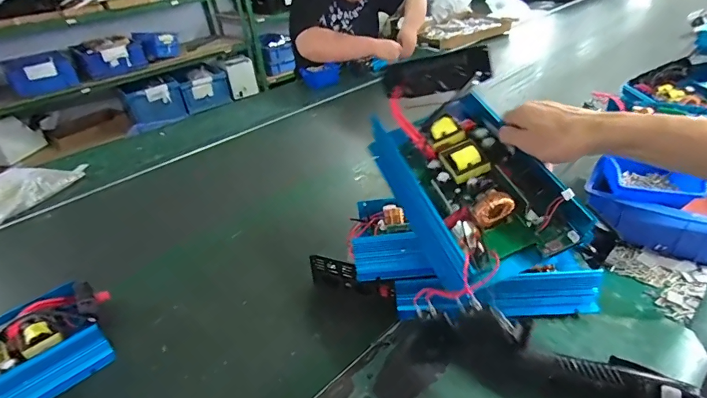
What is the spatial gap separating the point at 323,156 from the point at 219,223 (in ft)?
1.26

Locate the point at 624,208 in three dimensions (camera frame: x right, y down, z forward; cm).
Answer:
(42.2, 1.4, 62.9)

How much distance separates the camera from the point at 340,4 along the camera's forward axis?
1.53 meters

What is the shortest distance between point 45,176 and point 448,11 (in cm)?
180.3

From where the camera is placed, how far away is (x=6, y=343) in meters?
0.55

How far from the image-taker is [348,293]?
62.0 cm

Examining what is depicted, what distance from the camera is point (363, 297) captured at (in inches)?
24.21

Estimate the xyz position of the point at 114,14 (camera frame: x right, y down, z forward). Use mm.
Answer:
(-1411, -1086, 2382)

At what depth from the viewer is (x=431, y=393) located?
47.4cm

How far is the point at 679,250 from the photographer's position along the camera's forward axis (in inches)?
24.04

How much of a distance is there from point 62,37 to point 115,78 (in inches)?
12.84

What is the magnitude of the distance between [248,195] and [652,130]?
1104 mm

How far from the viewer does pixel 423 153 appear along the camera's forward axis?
19.79 inches

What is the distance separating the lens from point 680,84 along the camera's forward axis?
3.291ft

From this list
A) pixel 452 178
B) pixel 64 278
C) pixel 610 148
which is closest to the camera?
pixel 610 148

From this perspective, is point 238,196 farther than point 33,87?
No

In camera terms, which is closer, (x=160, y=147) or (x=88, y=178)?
(x=88, y=178)

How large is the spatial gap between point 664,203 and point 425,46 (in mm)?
1418

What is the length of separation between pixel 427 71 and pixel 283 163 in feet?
2.73

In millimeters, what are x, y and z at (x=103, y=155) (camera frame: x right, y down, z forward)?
(-679, -118, 1097)

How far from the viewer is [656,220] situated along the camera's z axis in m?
0.60

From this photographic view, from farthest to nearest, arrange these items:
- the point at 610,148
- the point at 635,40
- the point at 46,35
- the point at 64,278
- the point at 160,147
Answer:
the point at 46,35 → the point at 635,40 → the point at 160,147 → the point at 64,278 → the point at 610,148

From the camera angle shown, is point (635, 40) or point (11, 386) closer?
point (11, 386)
